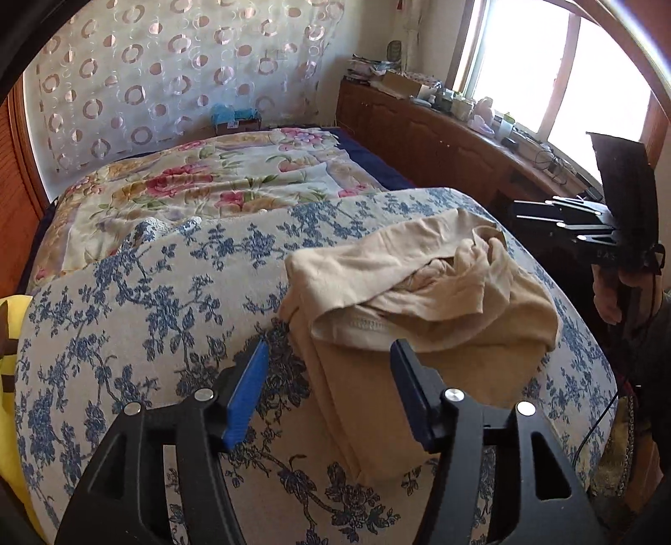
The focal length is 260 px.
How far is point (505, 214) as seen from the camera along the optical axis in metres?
1.069

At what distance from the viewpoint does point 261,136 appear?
1.060m

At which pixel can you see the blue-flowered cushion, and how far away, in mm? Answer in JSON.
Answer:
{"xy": [146, 302], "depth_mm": 180}

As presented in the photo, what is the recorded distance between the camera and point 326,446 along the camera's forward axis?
0.136 metres

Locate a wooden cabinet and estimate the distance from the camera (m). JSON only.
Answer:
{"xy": [432, 138], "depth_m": 1.269}

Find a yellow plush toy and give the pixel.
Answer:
[10, 377]

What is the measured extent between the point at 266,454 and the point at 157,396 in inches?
3.27

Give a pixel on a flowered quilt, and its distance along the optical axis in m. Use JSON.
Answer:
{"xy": [218, 180], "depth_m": 0.791}

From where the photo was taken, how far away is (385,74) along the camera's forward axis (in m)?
1.344

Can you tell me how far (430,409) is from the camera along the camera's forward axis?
6.9cm

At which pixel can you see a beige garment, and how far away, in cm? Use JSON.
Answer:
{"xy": [424, 293], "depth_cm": 16.1}

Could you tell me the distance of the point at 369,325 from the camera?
0.148m

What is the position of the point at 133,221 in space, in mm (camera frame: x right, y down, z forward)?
(-562, -174, 580)

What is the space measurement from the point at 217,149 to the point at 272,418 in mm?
1112

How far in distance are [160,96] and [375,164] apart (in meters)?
1.461

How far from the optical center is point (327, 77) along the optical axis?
5.145 feet

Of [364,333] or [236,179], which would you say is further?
[236,179]

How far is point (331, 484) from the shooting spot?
0.120 meters

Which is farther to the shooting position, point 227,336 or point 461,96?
point 461,96

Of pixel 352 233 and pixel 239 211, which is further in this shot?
pixel 239 211

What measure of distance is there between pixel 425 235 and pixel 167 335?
0.744 ft

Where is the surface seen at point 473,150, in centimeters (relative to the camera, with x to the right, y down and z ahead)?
(76.0, -69.5, 108.5)
